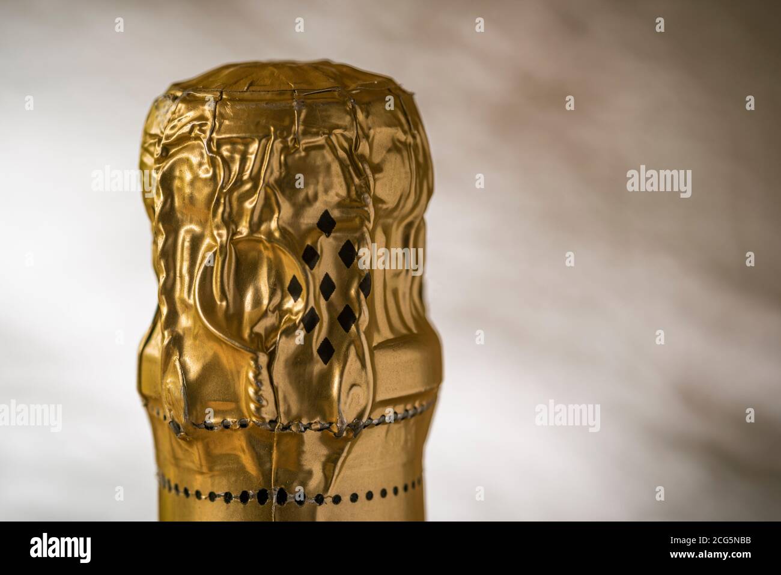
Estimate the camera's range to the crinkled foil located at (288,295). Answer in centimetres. Approximately 18.4 centimetres.
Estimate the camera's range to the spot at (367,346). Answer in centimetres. Approximately 18.6 centimetres.
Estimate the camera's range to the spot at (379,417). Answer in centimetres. Approximately 18.8 centimetres.
